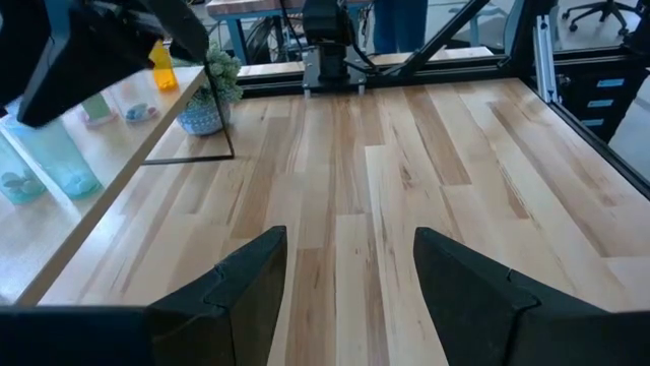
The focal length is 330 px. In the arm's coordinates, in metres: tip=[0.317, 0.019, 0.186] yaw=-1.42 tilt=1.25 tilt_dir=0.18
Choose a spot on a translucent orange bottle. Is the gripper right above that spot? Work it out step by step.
Translucent orange bottle: pixel (164, 72)
Spot straight below the gripper: below the image
Offset right in the image: about -0.197 m
Offset up in the image: about 0.291 m
Image right, in the arm's axes = (cos(yaw), sin(yaw)) = (cos(-1.42), sin(-1.42)) = (0.150, -0.989)
Image up, in the arm's axes = (-sin(yaw), cos(yaw)) = (0.989, 0.150)
Move = offset right * image right + offset up * image up = -0.197 * (0.150, -0.989) + 0.291 * (0.989, 0.150) = (0.258, 0.238) m
New position = tip + move = (0.317, 0.019) + (0.258, 0.238) = (0.575, 0.257) m
Distance to move = sqrt(0.258^2 + 0.238^2) = 0.351 m
Lined up (within 0.02 m)? 0.351 >= 0.02, so no
